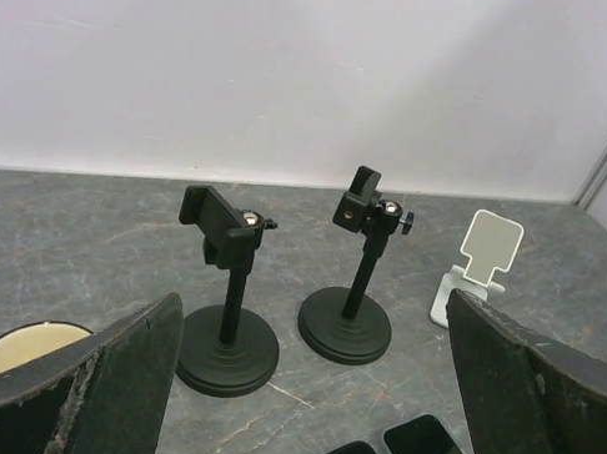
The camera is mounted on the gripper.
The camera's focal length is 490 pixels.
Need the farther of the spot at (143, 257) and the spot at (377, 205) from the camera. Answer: the spot at (143, 257)
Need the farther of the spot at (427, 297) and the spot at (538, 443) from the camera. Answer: the spot at (427, 297)
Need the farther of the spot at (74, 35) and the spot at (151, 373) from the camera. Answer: the spot at (74, 35)
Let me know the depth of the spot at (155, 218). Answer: roughly 670 mm
